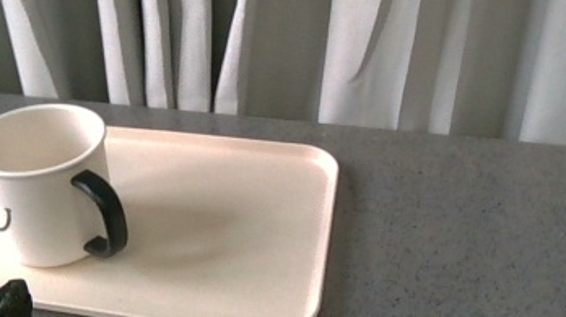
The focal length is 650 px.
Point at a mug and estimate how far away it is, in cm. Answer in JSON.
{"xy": [39, 182], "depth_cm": 41.5}
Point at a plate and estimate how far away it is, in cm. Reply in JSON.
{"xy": [233, 231], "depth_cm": 49.7}
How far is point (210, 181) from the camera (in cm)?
55.6
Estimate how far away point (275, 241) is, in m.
0.486
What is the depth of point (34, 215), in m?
0.429
